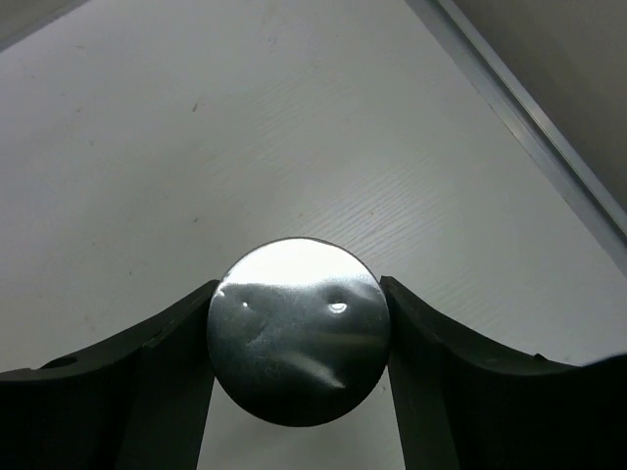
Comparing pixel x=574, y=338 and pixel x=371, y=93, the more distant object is pixel x=371, y=93.
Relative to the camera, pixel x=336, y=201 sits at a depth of 0.280m.
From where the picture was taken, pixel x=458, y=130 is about 0.286m away.
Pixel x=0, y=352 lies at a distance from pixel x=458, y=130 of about 0.371m.
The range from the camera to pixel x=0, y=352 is 0.274m.
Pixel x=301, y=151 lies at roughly 0.289m from the camera.
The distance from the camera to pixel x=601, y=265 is 0.261m.
